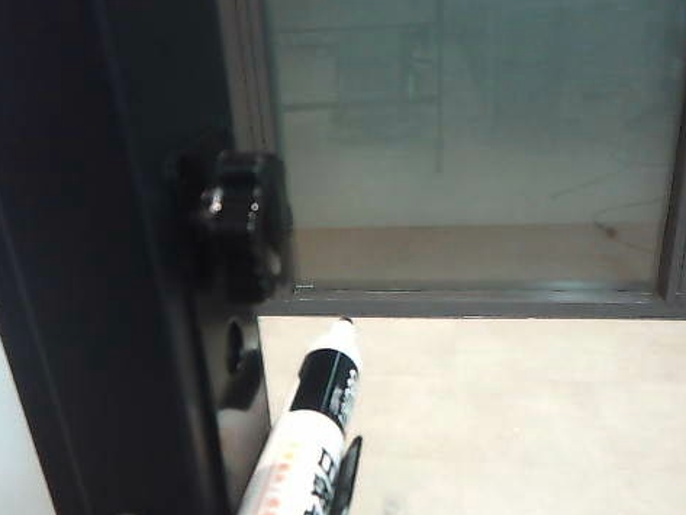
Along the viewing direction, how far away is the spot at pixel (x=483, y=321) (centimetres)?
Approx. 181.6 centimetres
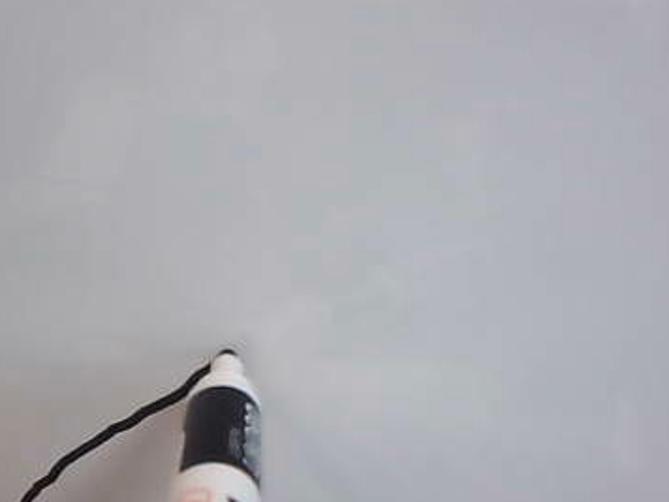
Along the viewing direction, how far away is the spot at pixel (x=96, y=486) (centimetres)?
Approx. 20.4 centimetres
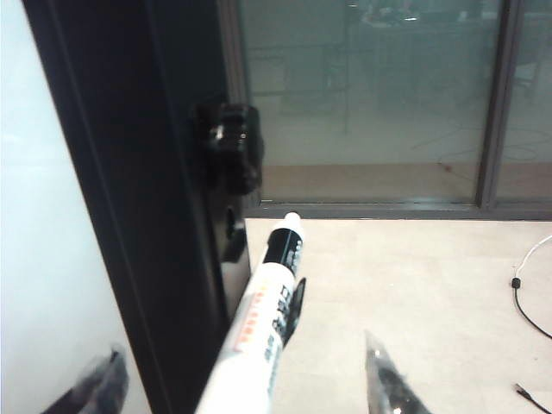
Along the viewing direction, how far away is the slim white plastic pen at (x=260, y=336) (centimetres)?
Approx. 9.6 centimetres
